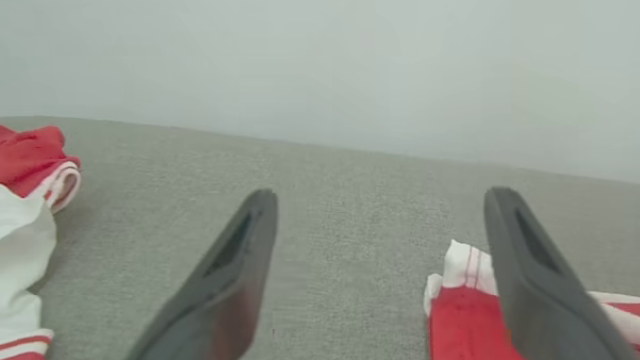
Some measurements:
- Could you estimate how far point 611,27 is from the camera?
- About 495 millimeters from the camera.
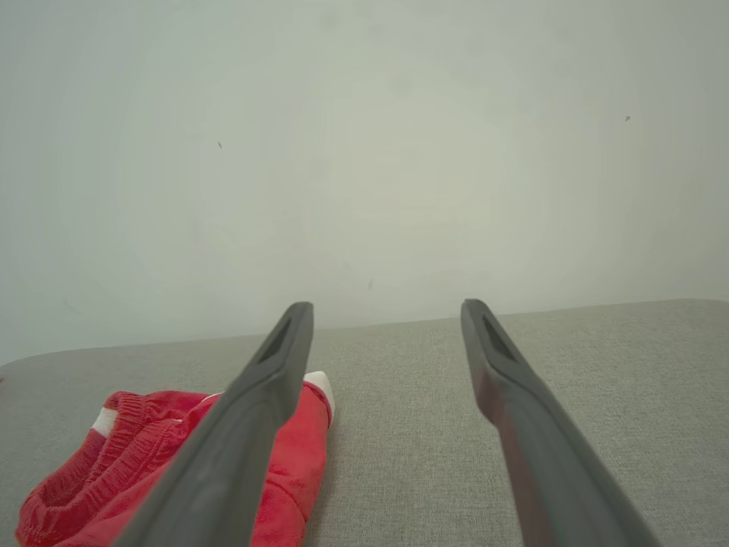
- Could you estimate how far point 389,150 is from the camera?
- About 533 millimeters from the camera.
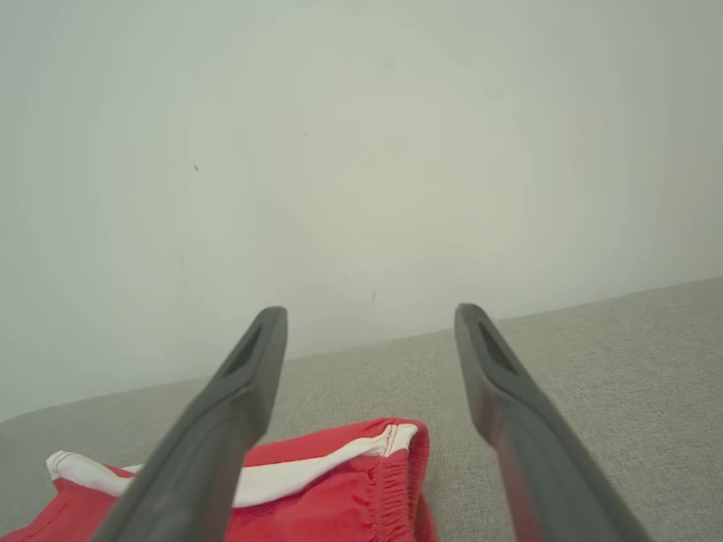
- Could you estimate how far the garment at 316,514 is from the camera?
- About 208 millimeters from the camera.
